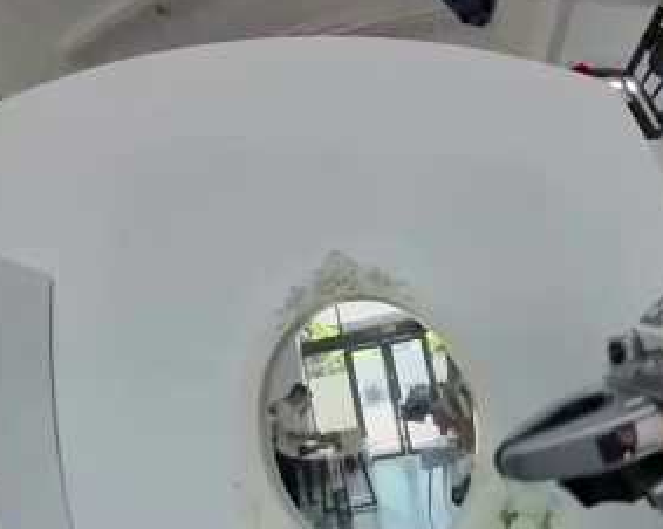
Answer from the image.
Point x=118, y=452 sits 801 millimetres from the camera.
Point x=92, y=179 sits 1196 millimetres from the camera.
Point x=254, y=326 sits 823 millimetres from the camera.
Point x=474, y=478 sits 593 millimetres from the camera.
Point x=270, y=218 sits 925 millimetres from the camera.
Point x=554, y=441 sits 183 millimetres from the camera.
